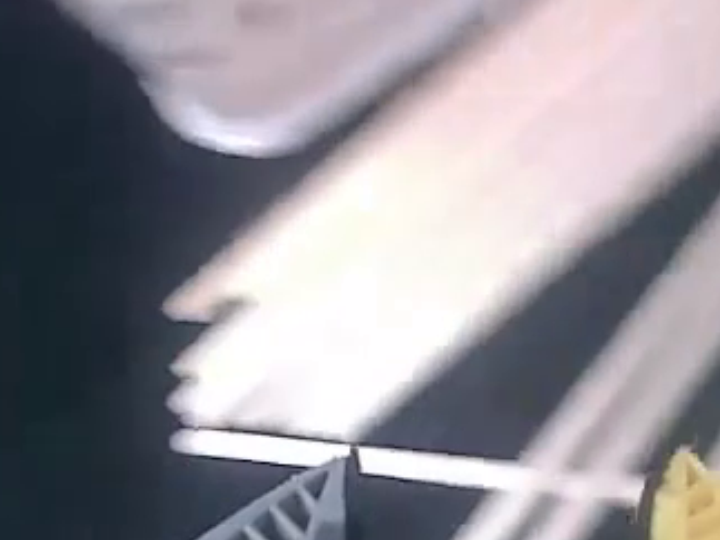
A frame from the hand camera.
Question: Is the spot at pixel (339,121) less than 10 centimetres out from the lens?
Answer: nope

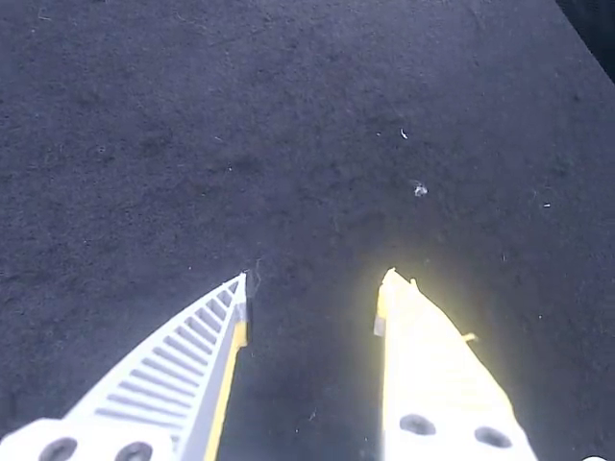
Question: Is the spot at pixel (436,28) less than 23 centimetres out from the lens?
Answer: nope

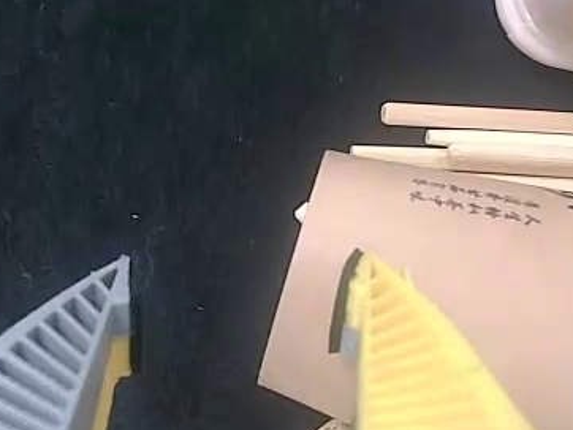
Question: Is the spot at pixel (168,296) less than 31 centimetres out from the lens?
Answer: yep

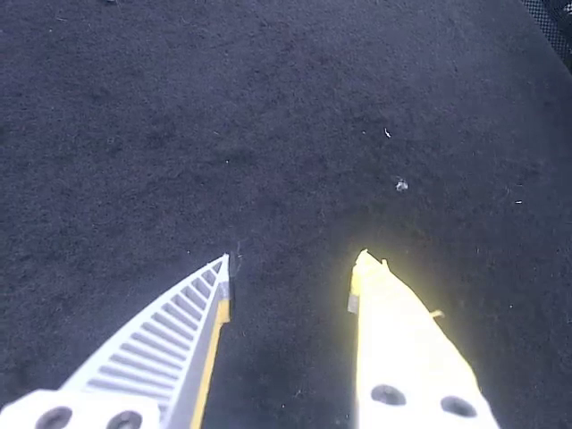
Question: Is the spot at pixel (222,286) less than 26 centimetres out from the lens?
Answer: yep

